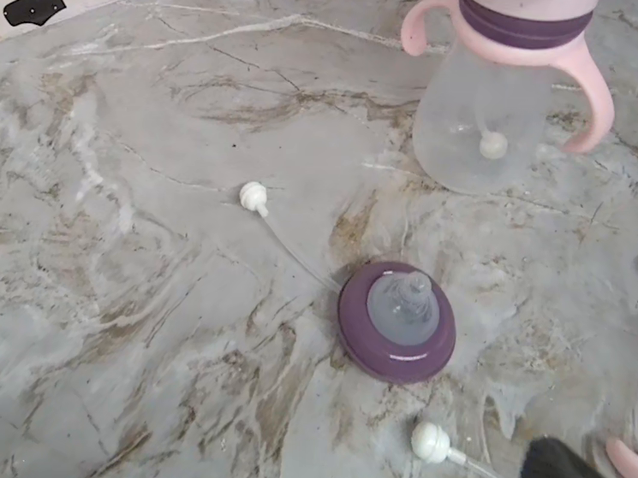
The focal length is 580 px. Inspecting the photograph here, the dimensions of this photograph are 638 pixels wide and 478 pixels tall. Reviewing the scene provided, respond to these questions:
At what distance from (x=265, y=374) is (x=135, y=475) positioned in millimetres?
85

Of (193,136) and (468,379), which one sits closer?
(468,379)

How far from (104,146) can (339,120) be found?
18.5 cm

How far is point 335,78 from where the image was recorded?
1.576 ft

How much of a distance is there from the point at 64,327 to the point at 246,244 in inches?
4.94

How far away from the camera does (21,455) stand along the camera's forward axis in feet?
1.005

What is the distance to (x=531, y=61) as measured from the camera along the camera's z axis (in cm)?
32.3

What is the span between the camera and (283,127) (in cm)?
44.6

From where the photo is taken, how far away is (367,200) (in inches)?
16.36

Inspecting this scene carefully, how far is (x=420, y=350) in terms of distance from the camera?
1.101 ft

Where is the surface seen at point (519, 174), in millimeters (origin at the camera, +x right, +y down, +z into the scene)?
(135, -44, 426)

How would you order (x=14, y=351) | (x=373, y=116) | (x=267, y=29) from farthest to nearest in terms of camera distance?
(x=267, y=29) > (x=373, y=116) > (x=14, y=351)

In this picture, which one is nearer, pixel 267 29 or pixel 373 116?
pixel 373 116

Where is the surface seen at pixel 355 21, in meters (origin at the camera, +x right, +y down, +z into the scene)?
(0.032, -0.188, 0.523)

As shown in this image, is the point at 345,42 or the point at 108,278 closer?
the point at 108,278

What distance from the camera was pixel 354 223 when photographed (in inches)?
15.91

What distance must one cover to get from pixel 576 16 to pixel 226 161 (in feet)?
0.779

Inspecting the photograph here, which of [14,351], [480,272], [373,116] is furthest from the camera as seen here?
[373,116]

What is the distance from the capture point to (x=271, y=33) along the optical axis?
50.6 centimetres

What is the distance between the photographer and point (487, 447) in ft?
1.111

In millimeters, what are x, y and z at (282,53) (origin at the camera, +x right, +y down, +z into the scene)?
(-34, -153, 494)

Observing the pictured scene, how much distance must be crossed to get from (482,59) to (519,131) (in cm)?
6.8

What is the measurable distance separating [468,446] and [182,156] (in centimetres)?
25.3
